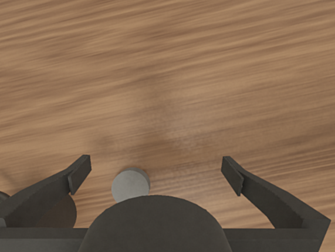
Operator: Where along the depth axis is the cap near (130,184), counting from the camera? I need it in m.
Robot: I'd say 0.187 meters.
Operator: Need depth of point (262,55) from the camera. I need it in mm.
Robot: Roughly 206 millimeters.
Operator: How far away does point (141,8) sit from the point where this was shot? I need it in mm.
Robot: 209 millimeters, roughly.
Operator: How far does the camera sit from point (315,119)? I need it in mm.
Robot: Estimated at 204 millimeters.
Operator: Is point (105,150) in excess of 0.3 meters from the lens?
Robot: no
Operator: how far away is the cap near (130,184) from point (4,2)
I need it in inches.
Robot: About 11.0 inches.
